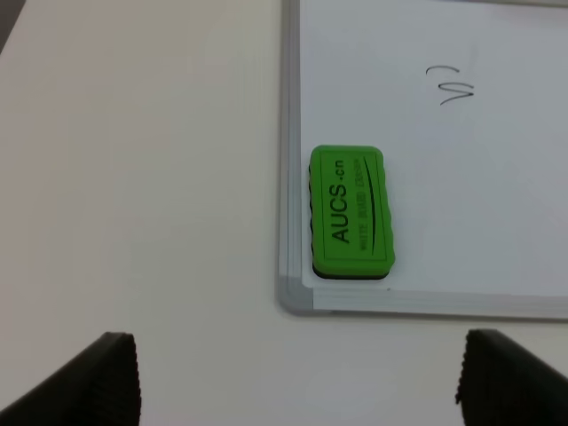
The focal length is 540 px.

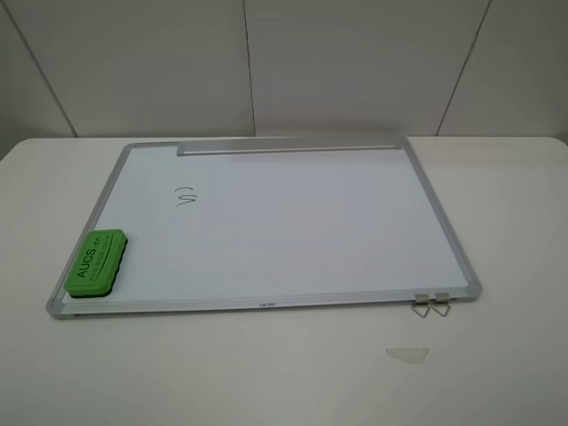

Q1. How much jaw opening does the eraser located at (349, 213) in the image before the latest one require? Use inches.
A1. ~2.3 inches

